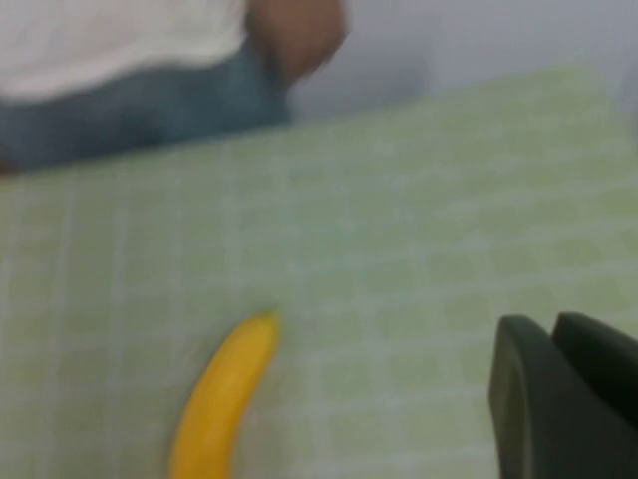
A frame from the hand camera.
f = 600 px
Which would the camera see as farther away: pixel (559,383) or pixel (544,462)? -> pixel (559,383)
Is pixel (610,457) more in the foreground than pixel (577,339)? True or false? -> true
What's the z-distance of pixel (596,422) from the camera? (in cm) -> 7.7
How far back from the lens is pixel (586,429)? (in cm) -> 7.5
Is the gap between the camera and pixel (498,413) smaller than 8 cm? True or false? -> false
